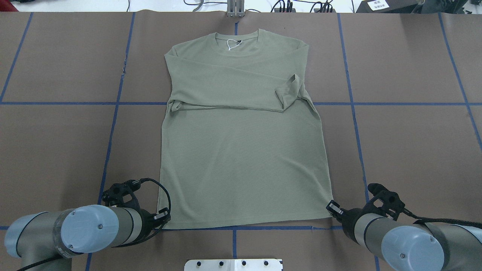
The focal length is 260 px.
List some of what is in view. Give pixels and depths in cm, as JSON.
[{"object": "olive green long-sleeve shirt", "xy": [259, 155], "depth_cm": 83.5}, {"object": "aluminium frame post", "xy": [235, 8], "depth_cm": 98.9}]
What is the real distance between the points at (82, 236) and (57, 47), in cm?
85.0
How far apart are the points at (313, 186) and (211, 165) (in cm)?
31.5
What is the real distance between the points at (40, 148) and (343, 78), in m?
1.03
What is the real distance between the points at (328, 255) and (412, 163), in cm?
39.6
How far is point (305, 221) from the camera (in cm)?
76.7
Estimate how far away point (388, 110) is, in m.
0.90
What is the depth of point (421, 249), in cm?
40.5
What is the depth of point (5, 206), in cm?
76.5
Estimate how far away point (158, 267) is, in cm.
71.7
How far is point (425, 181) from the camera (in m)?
0.82
